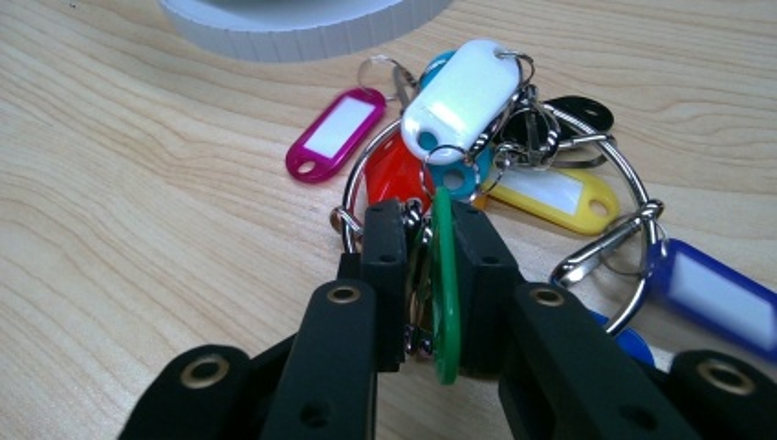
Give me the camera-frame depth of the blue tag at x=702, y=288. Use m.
0.102 m
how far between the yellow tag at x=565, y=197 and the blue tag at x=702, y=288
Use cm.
4.2 cm
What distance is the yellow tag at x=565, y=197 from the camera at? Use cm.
12.5 cm
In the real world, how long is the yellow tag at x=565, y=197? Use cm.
3.6 cm
